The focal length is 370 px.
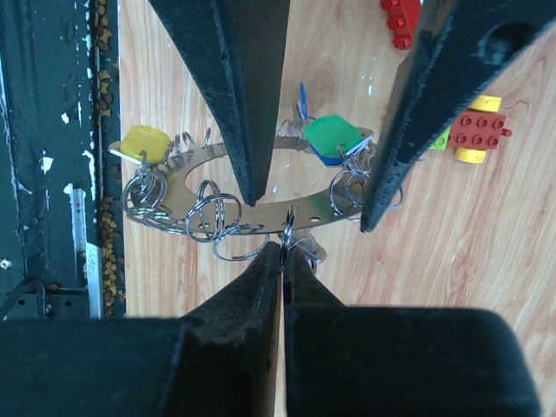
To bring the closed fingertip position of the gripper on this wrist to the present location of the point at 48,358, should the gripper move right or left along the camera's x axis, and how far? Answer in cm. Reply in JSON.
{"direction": "left", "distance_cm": 2.2}

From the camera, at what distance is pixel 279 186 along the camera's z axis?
356 millimetres

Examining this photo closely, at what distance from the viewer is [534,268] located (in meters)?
0.432

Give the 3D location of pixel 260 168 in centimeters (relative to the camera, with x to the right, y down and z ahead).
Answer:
(-0.6, -1.3, 12.4)

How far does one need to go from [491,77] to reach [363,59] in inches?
10.82

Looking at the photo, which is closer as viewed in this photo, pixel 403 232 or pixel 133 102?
pixel 133 102

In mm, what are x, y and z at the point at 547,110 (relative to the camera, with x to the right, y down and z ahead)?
(270, -98, 355)

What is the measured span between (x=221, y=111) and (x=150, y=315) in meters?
0.350

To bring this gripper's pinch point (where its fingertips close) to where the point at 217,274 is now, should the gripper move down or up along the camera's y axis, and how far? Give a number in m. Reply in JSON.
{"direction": "down", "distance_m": 0.051}

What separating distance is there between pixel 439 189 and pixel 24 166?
1.259 ft

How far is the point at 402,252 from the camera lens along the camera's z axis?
1.317 ft

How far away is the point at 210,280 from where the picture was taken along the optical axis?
388 millimetres

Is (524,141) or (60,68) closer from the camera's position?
(60,68)

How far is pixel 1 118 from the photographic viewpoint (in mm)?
305

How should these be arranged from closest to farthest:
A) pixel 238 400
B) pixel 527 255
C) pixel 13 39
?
pixel 238 400 → pixel 13 39 → pixel 527 255

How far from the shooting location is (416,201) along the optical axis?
379 mm

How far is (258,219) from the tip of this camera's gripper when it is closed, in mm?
16

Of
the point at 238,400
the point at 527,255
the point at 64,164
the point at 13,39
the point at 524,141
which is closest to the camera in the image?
the point at 238,400

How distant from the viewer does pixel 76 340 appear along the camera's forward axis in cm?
3.4

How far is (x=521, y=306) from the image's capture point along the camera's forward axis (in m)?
0.454

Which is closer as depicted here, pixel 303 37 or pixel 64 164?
pixel 303 37

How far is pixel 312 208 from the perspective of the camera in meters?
0.156

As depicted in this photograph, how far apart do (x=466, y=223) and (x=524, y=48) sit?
37.7 centimetres

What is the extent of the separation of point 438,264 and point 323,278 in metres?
0.133

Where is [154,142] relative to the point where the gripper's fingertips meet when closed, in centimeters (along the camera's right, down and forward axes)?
(-5.9, -4.8, 2.5)

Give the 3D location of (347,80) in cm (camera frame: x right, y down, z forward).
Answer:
(6.1, -11.3, 32.4)

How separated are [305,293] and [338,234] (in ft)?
0.975
